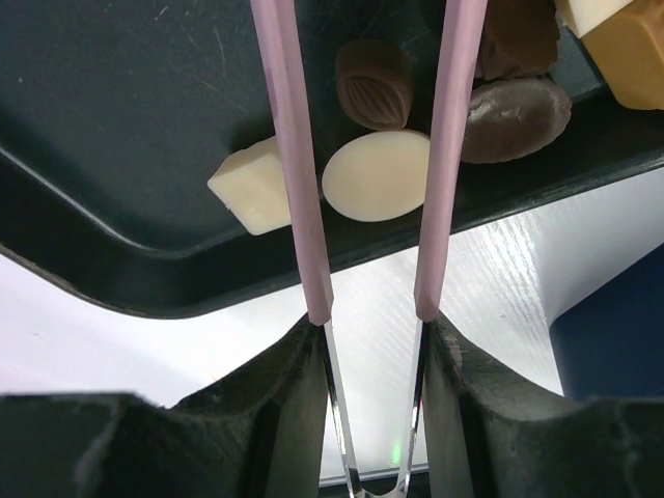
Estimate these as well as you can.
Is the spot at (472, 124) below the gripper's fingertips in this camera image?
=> No.
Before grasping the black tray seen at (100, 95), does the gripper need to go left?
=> yes
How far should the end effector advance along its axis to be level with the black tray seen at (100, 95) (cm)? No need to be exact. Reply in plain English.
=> Projected onto the approach axis, the distance from the fingertips to the black tray seen at (100, 95) comes to 4 centimetres.
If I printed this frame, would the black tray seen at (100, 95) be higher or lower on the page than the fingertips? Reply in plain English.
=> In the frame, the black tray seen at (100, 95) appears higher than the fingertips.
